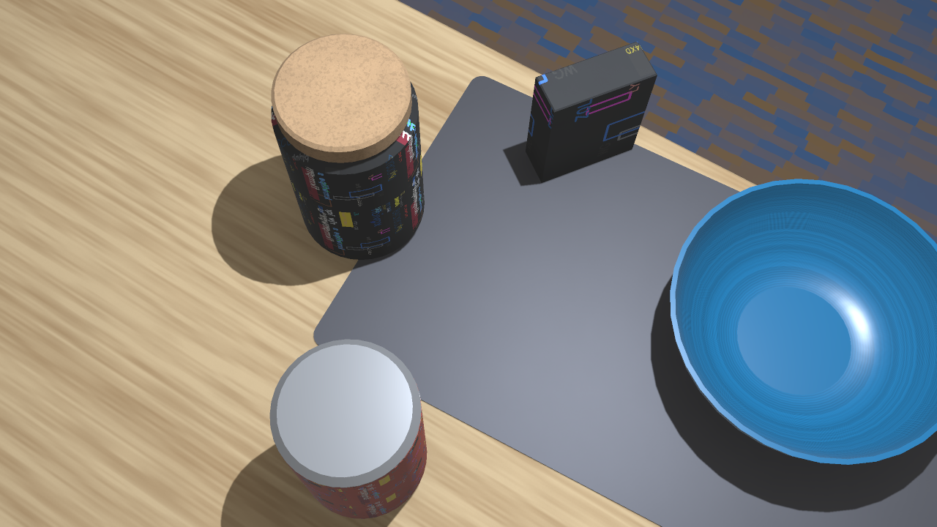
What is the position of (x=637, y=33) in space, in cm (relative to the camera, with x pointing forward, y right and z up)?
(171.1, 30.2, 41.2)

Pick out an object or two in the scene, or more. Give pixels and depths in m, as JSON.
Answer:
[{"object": "jar", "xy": [351, 143], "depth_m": 0.487}, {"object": "can", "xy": [351, 427], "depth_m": 0.461}]

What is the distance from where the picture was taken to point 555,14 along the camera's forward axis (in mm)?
1725

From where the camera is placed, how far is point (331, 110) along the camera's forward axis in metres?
0.495

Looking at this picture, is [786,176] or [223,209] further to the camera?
[786,176]

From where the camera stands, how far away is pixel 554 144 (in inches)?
23.35

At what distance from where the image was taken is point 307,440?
458mm

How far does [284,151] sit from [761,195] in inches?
11.32

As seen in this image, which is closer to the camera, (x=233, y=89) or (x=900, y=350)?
(x=900, y=350)

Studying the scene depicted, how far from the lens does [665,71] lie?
168.0 centimetres

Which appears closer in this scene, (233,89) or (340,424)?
(340,424)

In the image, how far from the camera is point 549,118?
1.866 feet

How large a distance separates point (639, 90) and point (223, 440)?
325mm

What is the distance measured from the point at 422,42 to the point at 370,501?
336 millimetres

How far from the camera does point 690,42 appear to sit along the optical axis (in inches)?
67.14

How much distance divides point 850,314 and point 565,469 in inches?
8.09

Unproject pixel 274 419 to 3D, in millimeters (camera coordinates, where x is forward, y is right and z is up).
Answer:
(463, -94, -75)

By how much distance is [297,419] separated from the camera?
46.2 cm
